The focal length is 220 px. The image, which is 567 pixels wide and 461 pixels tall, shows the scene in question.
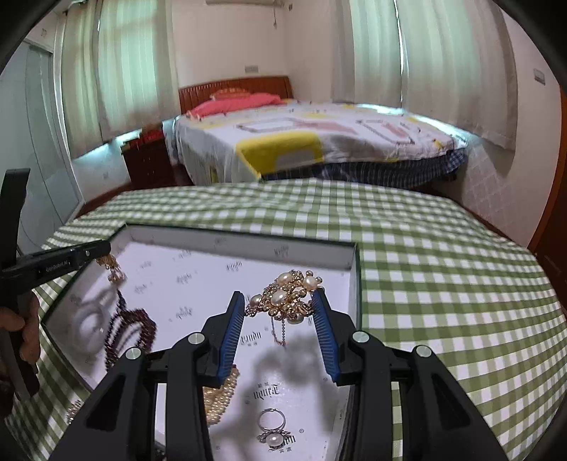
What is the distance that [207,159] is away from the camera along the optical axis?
0.64 metres

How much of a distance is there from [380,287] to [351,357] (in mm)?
147

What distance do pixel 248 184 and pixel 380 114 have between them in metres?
1.14

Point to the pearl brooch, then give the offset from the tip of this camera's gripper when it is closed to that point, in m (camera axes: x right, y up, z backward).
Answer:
(285, 296), offset (0.004, 0.007, 0.011)

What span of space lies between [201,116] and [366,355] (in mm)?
2022

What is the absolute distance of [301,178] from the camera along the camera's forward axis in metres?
0.51

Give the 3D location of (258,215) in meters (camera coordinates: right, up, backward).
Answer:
(-0.025, 0.038, -0.291)

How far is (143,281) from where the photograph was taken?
22.2 centimetres

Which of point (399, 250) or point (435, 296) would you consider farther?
point (399, 250)

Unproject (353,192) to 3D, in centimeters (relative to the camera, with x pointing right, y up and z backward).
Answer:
(14.6, 9.8, -39.0)

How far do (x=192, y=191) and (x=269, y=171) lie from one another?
175 mm

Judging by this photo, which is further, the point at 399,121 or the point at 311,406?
the point at 399,121

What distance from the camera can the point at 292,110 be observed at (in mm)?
1046

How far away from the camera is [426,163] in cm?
75.4

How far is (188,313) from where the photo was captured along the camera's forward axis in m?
0.19

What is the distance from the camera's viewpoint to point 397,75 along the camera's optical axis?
102.5 cm

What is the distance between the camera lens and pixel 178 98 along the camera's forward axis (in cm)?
168.4

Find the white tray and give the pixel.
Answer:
(245,245)

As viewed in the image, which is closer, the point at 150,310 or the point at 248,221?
the point at 150,310
